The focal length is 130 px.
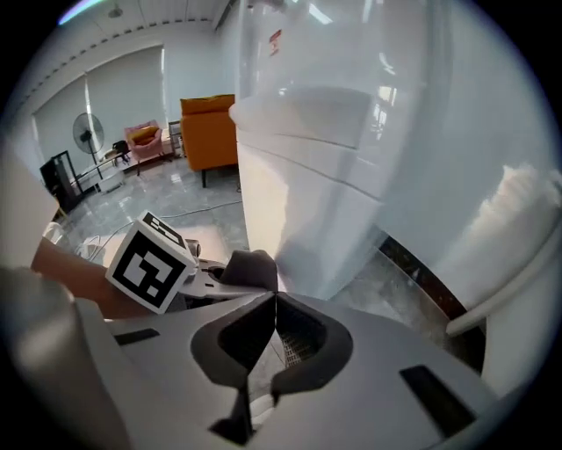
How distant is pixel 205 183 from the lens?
0.945 meters

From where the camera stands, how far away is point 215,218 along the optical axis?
2.190ft

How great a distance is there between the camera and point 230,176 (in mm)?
1147

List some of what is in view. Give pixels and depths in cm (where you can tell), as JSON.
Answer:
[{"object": "fan", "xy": [89, 133]}, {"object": "orange chair", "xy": [209, 124], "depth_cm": 71.0}]

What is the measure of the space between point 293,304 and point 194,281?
4.40 inches

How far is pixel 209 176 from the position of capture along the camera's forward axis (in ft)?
3.784

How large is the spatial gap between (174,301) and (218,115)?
1.075 m

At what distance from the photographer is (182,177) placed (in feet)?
3.820

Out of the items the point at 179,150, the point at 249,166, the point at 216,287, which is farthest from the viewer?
the point at 179,150

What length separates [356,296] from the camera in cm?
39.3

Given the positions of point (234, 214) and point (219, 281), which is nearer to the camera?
point (219, 281)

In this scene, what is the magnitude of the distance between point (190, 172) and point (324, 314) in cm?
172.1

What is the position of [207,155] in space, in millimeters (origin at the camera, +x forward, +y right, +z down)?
(830, -518, -515)

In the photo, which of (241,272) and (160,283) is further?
(241,272)

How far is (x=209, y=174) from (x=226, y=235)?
949 millimetres

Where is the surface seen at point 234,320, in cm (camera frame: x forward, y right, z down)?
(6.1, -2.4, 5.1)

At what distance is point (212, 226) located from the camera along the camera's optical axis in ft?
2.041

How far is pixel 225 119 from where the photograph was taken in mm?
745
